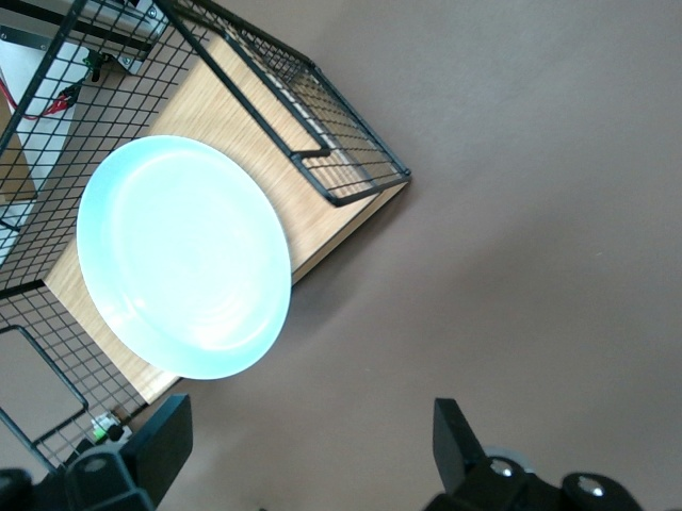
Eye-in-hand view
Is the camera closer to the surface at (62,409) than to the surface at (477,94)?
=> no
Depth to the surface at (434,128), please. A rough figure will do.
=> 16 in
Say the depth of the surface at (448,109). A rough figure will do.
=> 15 in
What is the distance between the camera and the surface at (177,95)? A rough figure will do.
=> 12 in
